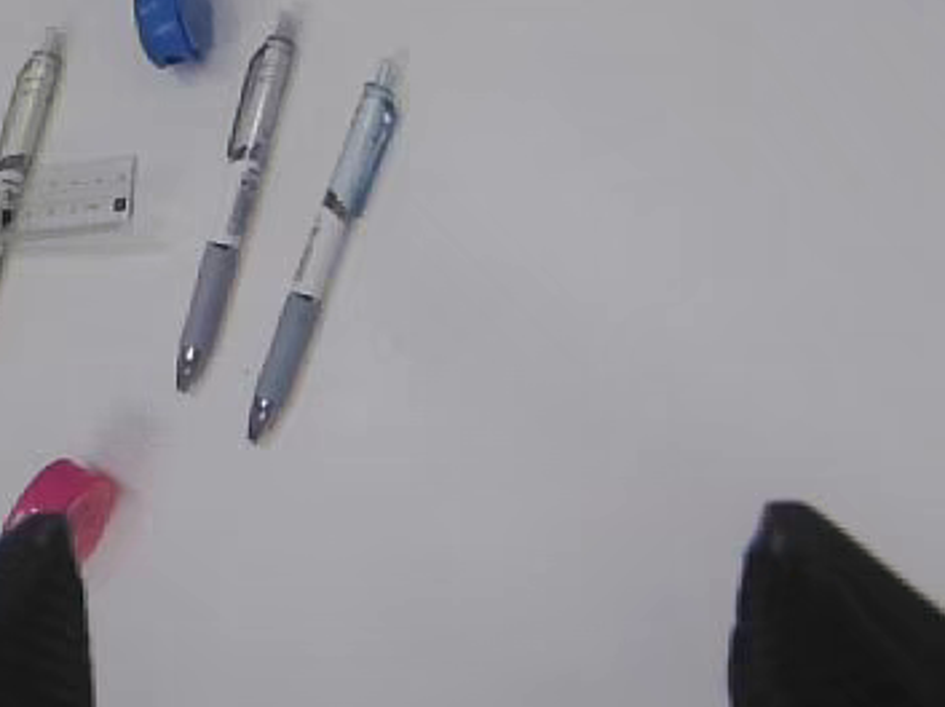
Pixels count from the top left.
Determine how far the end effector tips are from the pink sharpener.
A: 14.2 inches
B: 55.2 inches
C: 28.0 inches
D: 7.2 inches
A
